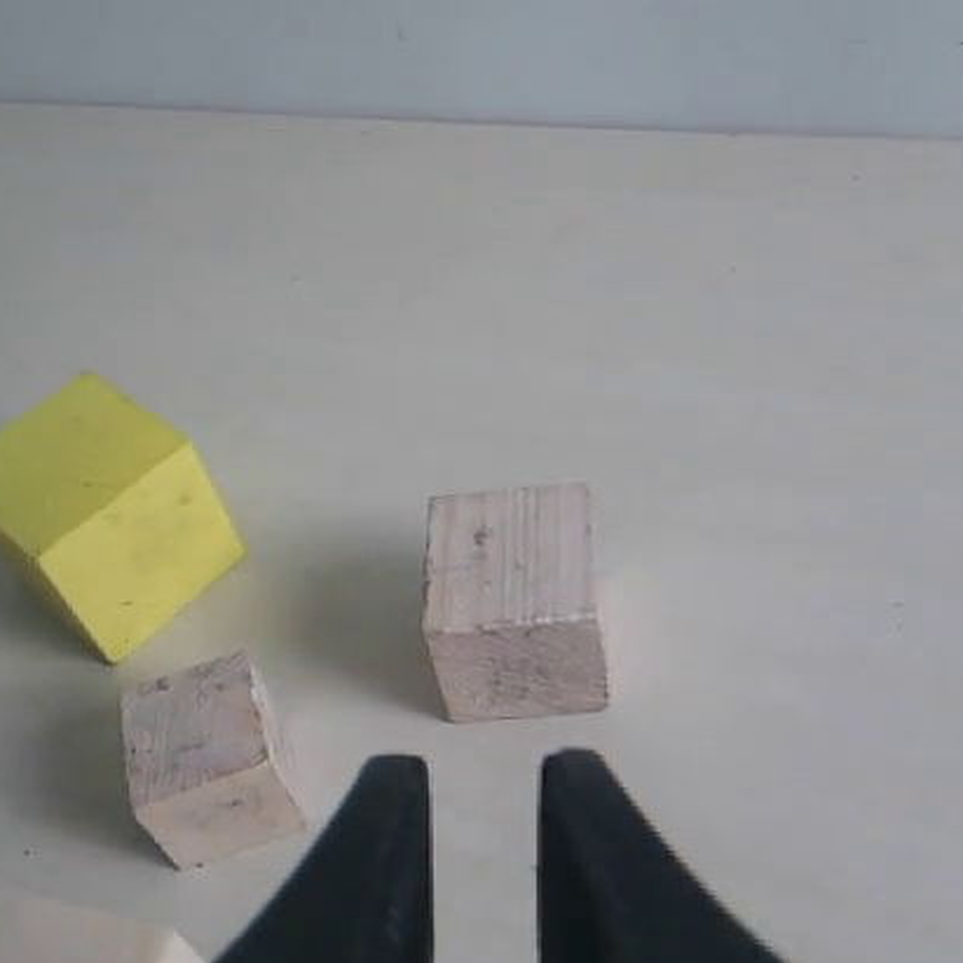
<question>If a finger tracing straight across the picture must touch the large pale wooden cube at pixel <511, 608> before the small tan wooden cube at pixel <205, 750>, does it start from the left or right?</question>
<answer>right</answer>
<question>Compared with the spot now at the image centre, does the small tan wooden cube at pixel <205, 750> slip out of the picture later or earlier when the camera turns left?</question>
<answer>later</answer>
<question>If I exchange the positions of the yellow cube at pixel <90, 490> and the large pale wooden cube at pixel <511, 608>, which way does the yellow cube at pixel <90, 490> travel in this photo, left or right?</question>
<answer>right</answer>
